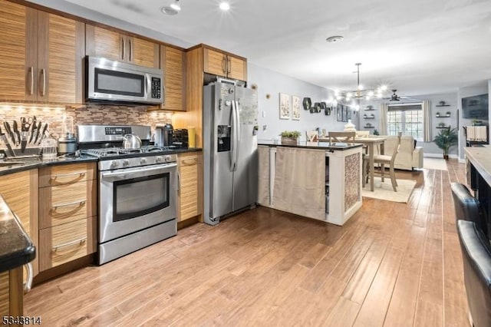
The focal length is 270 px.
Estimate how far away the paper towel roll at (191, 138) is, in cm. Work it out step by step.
Edge pixels: (191, 127), (192, 148)
True size ≈ 26.1 cm
Apparent size = sqrt((192 - 191)^2 + (148 - 127)^2) = 21 px
Depth = focal length * true size / apparent size = 270 * 26.1 / 21 = 335.6 cm
